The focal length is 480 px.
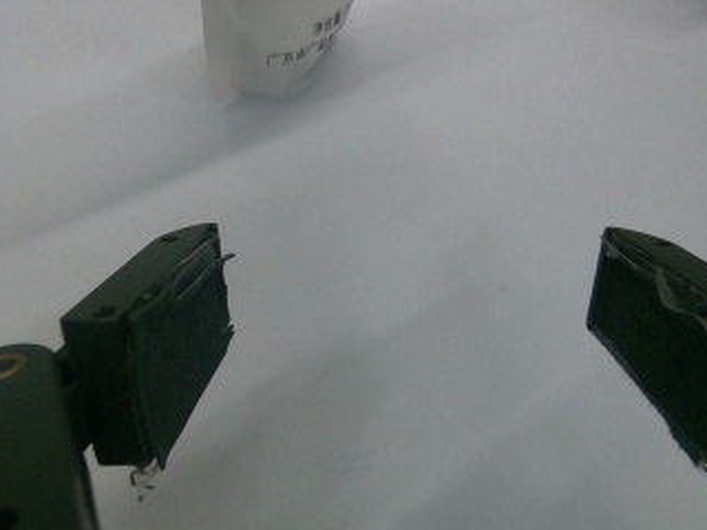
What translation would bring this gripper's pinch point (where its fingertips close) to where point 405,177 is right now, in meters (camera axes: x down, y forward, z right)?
(-0.029, 0.077, 0.010)

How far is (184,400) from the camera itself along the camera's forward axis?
8.6 cm

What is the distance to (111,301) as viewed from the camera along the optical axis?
0.073 m

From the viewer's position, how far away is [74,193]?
0.168 metres

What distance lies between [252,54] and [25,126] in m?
0.088

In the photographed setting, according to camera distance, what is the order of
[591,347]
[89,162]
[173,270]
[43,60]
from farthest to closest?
[43,60]
[89,162]
[591,347]
[173,270]

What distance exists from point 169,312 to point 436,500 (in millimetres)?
88

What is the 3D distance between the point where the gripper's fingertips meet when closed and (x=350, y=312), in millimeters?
50

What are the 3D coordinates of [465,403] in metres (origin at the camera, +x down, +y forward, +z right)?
(0.041, 0.139, 0.033)

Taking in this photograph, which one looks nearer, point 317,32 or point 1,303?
point 1,303

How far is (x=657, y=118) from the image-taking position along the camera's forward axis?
21.8 cm

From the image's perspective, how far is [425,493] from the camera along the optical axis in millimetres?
126

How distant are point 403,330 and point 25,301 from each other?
11.3 cm

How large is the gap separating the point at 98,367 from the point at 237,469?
0.219ft

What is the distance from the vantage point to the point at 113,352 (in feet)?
0.230

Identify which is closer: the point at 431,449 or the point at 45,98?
the point at 431,449

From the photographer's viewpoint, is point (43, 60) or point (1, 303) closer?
point (1, 303)

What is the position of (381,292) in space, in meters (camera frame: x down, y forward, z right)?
(0.009, 0.157, 0.009)

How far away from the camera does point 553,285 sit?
0.163 meters

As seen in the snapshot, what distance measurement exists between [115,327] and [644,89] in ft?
0.843

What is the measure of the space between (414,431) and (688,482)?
8.0cm

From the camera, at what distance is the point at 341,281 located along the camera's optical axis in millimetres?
158

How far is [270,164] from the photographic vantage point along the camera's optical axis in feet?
0.597

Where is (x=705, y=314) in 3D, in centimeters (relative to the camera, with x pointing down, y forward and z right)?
(0.8, 7.1, 5.5)

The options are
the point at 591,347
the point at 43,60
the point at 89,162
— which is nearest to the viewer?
the point at 591,347

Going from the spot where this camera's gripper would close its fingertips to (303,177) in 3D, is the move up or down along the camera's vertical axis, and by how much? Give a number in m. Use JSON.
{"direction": "up", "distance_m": 0.028}

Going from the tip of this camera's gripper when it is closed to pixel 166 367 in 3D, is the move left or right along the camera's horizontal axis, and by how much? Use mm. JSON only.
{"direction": "left", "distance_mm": 41}
